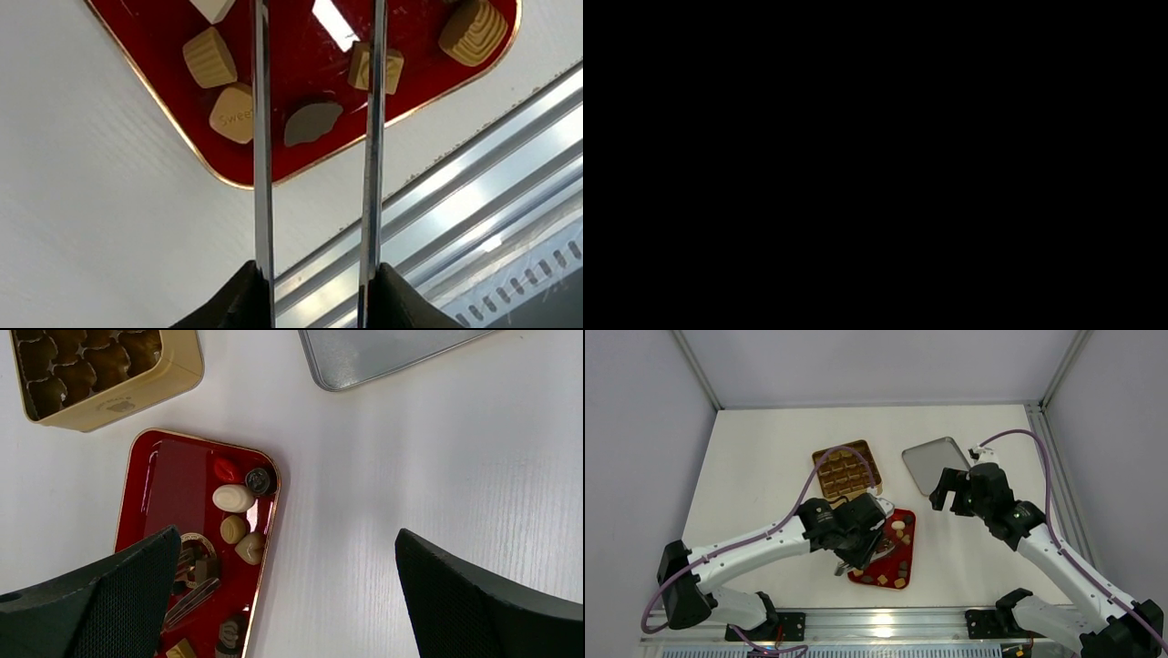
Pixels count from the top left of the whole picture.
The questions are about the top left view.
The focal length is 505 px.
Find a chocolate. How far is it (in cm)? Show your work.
Location: (211, 57)
Edge pixels: (196, 35), (220, 84)
Size in the image = sqrt((220 - 196)**2 + (84 - 35)**2) = 55 px
Actual size ~ 2.3 cm
Depth = focal length * actual size / size in the image = 505 * 2.3 / 55 = 21.1 cm
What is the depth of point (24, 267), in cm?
28.3
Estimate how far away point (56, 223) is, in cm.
27.2
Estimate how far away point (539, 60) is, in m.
0.264
